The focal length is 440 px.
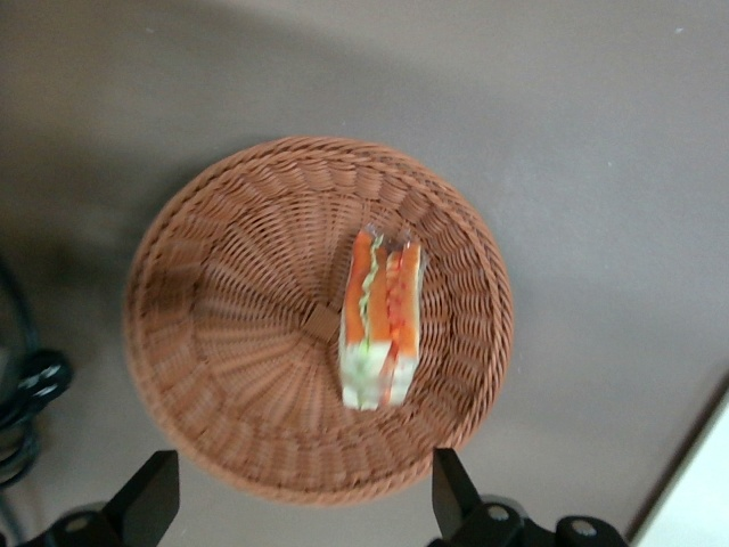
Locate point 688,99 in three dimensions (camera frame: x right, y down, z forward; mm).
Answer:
(264, -147, 361)

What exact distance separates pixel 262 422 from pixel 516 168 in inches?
11.97

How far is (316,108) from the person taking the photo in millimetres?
345

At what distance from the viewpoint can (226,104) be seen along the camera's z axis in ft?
1.12

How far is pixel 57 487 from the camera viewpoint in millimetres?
403

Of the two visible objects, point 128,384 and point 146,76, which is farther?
point 128,384

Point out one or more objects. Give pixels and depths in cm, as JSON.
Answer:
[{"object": "sandwich", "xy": [379, 319], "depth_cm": 26.6}, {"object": "basket", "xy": [228, 228], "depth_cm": 35.1}]

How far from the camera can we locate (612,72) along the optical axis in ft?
1.16

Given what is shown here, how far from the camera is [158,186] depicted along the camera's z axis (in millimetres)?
351

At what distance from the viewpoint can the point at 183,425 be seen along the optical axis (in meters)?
0.35

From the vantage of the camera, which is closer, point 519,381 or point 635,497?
point 519,381

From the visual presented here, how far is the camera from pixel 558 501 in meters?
0.44

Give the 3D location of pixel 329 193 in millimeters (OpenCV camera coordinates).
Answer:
(-30, -69, 354)

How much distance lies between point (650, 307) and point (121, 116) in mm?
476

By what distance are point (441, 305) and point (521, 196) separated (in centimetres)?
11.4

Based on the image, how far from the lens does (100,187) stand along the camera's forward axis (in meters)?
0.35

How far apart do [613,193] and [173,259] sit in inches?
14.25

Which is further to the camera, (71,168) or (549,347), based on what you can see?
(549,347)
